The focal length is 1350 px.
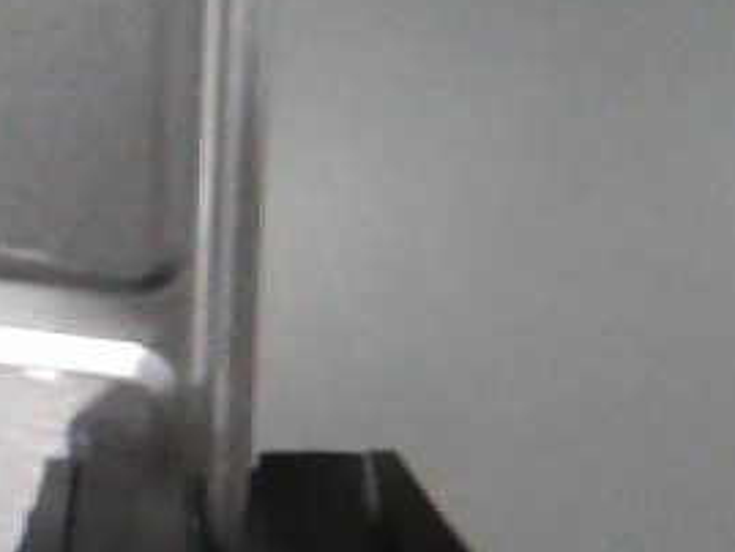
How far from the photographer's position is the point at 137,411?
0.134 m

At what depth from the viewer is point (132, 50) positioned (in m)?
0.129

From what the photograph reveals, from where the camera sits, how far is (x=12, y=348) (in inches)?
5.53

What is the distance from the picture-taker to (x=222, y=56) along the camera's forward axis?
12.1 cm

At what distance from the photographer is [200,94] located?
4.92 inches

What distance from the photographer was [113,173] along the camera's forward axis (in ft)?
0.439

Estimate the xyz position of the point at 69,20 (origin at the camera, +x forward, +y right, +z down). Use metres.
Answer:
(0.128, -0.029, -0.025)

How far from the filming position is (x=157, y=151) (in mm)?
132

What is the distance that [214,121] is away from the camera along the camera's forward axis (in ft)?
0.408

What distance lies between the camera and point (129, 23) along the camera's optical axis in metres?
0.128
